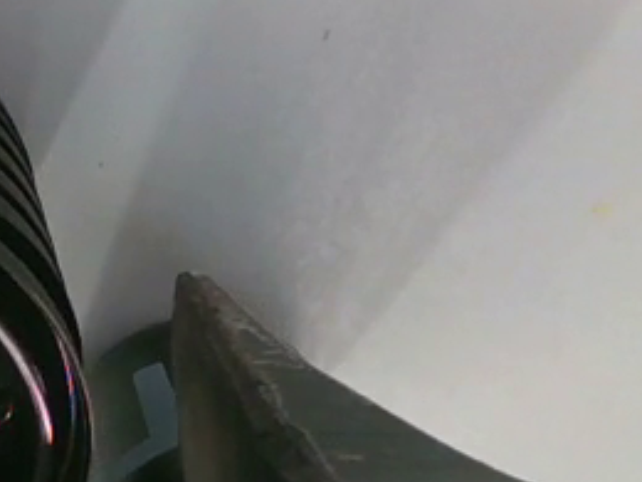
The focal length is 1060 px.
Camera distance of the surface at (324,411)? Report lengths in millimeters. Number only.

98

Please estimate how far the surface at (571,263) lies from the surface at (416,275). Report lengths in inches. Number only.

1.6

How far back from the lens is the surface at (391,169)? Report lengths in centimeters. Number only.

25.8

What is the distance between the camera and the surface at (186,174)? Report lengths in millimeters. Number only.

240

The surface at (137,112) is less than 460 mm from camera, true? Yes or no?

yes

